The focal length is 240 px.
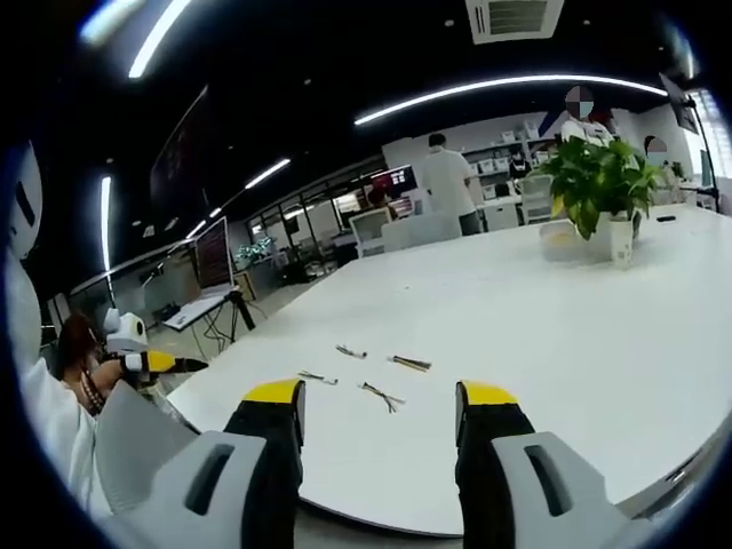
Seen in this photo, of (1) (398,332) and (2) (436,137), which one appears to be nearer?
(1) (398,332)

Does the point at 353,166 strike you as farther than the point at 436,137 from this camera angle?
Yes

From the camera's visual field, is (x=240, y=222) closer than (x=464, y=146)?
No

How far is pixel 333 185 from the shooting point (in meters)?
5.259

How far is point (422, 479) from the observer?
0.166 meters

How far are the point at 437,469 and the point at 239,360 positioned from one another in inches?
21.31

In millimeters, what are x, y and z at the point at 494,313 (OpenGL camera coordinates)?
(225, -69, -411)

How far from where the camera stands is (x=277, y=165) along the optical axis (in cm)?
410.8

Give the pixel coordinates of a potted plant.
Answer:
(598,183)

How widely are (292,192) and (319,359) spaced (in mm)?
5562

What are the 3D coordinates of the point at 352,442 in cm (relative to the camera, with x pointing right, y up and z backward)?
(-2.6, -19.5, -23.7)

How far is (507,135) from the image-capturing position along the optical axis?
13.251 ft

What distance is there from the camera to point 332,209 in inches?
210.20

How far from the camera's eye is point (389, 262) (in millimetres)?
1087

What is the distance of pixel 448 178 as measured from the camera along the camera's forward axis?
7.601 feet

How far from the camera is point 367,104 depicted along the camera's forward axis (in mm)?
3187

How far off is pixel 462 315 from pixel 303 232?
214.13 inches

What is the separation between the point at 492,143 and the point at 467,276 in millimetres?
5215
